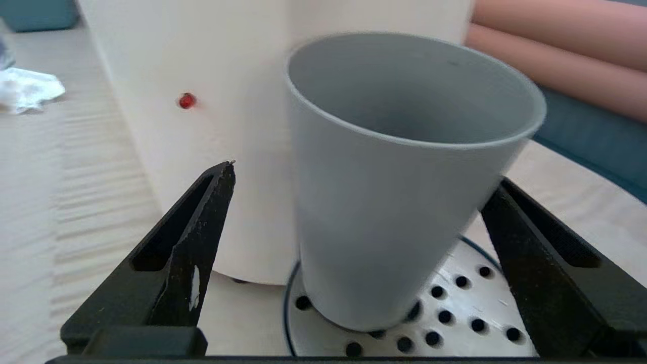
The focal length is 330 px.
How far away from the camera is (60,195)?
0.28 m

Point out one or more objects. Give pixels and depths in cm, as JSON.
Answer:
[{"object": "cup", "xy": [394, 202], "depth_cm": 8.5}]

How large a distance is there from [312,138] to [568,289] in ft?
0.23

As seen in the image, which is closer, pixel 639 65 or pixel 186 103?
pixel 186 103

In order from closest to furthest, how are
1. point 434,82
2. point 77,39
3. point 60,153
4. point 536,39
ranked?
1. point 434,82
2. point 60,153
3. point 77,39
4. point 536,39

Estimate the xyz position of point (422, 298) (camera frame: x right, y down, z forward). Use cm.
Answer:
(5.0, 5.4, 16.3)

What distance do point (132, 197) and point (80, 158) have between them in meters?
0.10

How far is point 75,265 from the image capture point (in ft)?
0.73

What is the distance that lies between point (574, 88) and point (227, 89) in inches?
40.55

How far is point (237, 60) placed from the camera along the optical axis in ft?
0.38

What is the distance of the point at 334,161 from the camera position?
0.273 feet

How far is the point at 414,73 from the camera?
126 mm

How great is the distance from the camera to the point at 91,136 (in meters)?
0.35

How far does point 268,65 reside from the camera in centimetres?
11.7

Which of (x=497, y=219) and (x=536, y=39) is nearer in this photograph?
(x=497, y=219)

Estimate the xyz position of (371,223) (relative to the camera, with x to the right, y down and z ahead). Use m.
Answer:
(0.014, 0.010, 0.093)

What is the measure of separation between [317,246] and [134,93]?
105mm

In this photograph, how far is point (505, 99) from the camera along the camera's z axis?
0.10m
